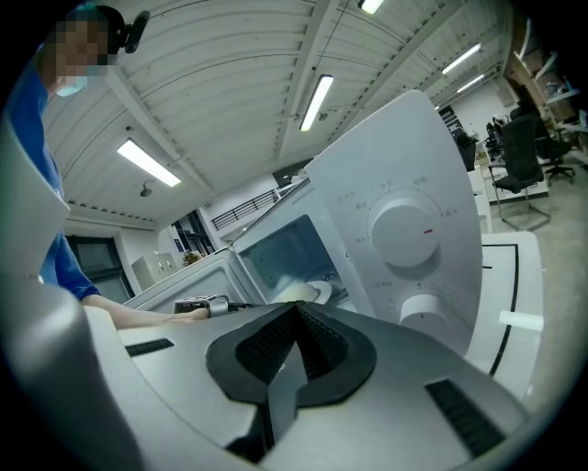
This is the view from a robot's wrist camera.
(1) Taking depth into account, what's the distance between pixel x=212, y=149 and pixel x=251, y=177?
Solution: approximately 139.4 centimetres
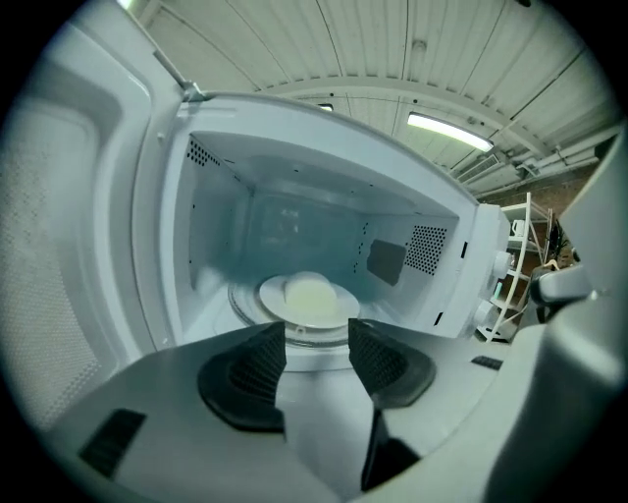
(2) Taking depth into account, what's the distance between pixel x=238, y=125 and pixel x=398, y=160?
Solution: approximately 13.0 centimetres
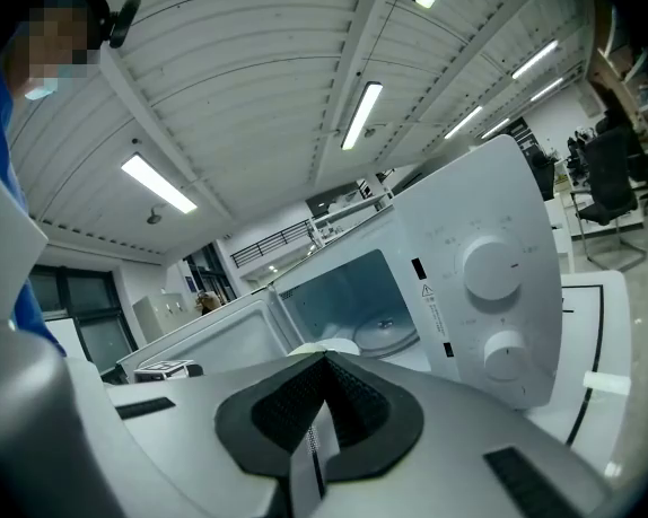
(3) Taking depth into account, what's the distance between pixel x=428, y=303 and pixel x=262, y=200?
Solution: approximately 390.4 centimetres
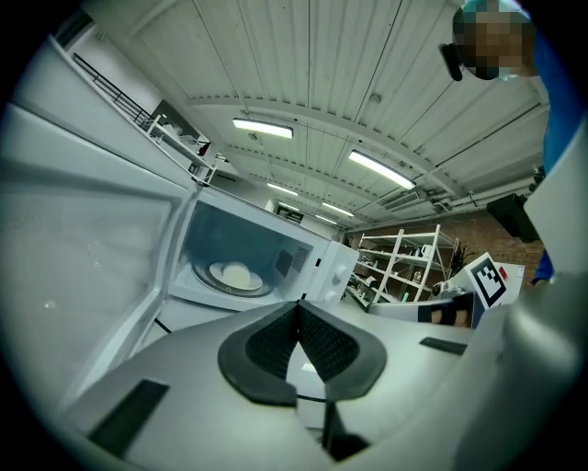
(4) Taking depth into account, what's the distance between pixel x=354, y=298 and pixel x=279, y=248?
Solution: approximately 378.0 centimetres
